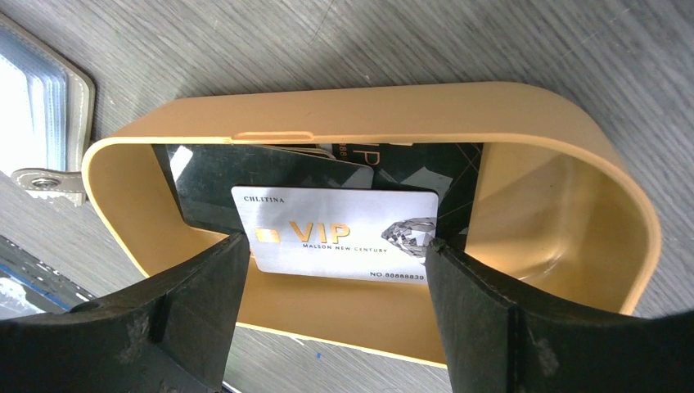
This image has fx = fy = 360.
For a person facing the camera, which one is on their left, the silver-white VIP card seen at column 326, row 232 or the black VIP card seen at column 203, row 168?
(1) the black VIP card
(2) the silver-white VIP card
(2)

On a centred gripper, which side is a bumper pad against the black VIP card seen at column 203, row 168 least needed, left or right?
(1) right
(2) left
(1)

